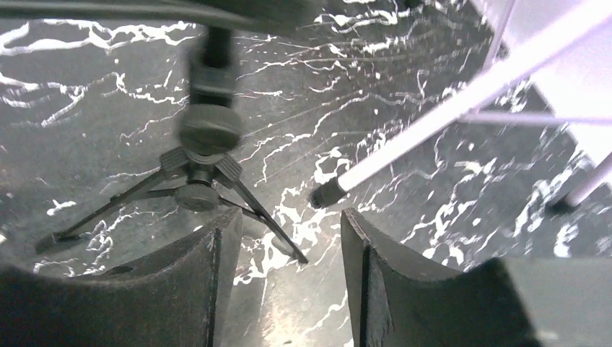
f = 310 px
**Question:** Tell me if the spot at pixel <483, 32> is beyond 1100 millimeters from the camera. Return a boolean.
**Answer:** false

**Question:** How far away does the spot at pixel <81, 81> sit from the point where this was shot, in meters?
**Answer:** 0.240 meters

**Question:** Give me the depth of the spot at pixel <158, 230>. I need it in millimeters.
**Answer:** 222 millimeters

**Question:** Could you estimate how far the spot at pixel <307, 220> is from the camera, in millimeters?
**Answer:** 262 millimeters

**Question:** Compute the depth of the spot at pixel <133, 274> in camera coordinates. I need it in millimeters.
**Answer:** 69 millimeters

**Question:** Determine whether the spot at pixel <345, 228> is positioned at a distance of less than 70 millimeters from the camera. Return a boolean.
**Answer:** false

